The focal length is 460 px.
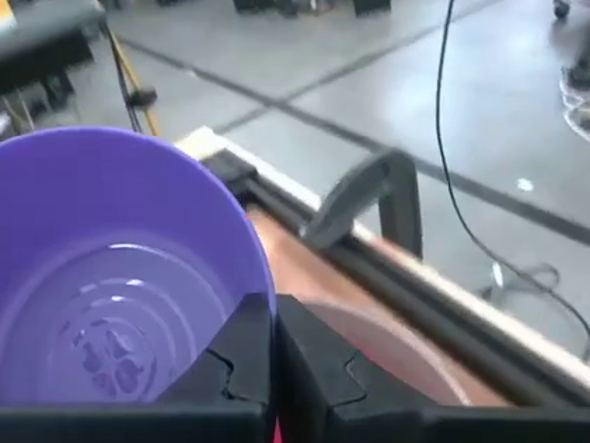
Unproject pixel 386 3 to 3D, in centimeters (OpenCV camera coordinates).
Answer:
(67.8, -166.5, 363.2)

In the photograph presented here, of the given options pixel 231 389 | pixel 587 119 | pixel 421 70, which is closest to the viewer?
pixel 231 389

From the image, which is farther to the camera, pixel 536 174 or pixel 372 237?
pixel 536 174

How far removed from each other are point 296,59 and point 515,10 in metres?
1.342

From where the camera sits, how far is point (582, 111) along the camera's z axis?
6.435ft

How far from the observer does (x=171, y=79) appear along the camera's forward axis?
346.0 centimetres

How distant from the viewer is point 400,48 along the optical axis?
2.942m

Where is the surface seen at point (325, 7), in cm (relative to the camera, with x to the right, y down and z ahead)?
(24.5, -181.2, 396.2)

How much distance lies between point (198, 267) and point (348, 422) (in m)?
0.088

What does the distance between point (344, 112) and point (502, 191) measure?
979 millimetres

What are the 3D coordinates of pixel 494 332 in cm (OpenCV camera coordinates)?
(9.2, 5.3, 22.7)

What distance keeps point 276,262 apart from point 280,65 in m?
3.060

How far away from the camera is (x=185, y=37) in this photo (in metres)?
4.218

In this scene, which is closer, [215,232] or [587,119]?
[215,232]

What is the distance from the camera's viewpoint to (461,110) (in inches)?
85.54

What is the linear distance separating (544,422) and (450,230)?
5.247 feet

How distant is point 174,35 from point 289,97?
223.8 cm

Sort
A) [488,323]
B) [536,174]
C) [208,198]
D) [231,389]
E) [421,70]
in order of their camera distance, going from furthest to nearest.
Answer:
[421,70]
[536,174]
[488,323]
[208,198]
[231,389]

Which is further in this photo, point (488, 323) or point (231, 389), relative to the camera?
point (488, 323)

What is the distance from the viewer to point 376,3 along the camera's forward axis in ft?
11.952

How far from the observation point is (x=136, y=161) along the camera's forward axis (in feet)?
0.416

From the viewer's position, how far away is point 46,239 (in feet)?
0.454

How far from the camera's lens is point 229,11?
447.1cm
